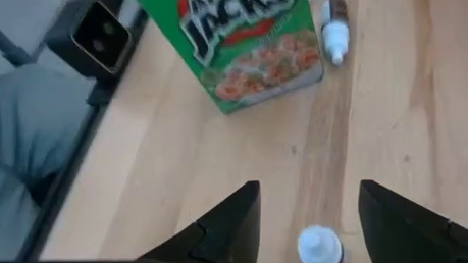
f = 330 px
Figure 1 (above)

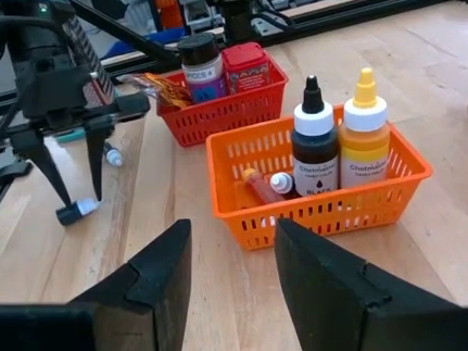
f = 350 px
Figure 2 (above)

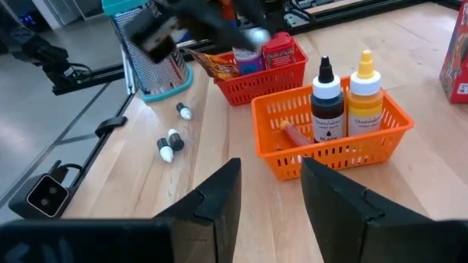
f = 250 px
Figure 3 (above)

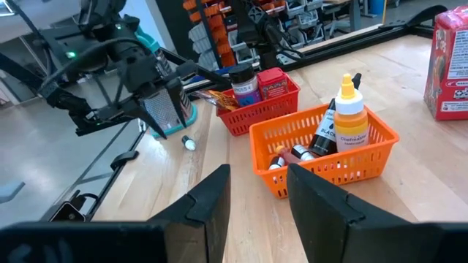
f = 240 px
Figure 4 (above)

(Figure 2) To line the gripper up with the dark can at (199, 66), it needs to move 0.01 m left.
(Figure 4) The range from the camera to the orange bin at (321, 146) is 0.30 m.
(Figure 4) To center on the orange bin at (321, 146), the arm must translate right.
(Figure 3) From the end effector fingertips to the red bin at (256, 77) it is 0.31 m.
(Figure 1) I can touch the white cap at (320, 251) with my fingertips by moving 0.01 m right, 0.03 m down and 0.01 m forward.
